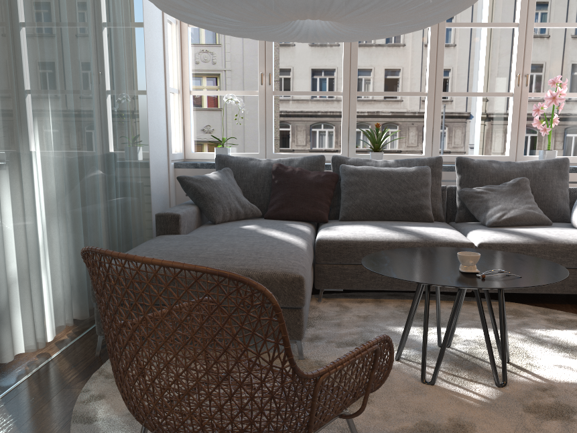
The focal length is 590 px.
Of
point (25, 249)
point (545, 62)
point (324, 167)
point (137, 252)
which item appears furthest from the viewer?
point (545, 62)

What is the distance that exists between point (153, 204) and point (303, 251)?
154cm

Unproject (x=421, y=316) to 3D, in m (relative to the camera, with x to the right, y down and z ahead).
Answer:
(0.76, 0.57, 3.31)

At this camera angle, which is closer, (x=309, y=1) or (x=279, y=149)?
(x=309, y=1)

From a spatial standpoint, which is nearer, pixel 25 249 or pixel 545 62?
pixel 25 249

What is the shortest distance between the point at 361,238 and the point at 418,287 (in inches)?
42.9

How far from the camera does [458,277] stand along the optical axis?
2232mm

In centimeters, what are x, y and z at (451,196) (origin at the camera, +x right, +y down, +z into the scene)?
(121, -15, 440)

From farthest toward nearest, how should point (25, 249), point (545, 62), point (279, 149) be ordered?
point (279, 149), point (545, 62), point (25, 249)

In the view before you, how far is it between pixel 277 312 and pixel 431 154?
3.95 meters

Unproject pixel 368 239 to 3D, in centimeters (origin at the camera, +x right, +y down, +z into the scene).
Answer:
(48, 14, 355)

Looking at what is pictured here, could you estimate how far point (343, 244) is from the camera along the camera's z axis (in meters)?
3.54

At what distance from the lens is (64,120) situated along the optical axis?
113 inches

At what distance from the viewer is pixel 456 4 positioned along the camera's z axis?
2393 mm

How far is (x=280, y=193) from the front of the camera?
4.23 meters

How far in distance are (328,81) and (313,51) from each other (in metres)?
3.22

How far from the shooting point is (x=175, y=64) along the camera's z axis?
1950cm

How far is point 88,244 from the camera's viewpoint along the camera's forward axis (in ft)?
10.2

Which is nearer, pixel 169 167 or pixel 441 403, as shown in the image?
pixel 441 403

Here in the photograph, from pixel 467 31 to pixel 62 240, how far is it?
57.0m

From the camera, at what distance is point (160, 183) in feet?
14.4

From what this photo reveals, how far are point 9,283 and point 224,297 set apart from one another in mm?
1456

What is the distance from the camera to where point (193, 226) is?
3847 mm
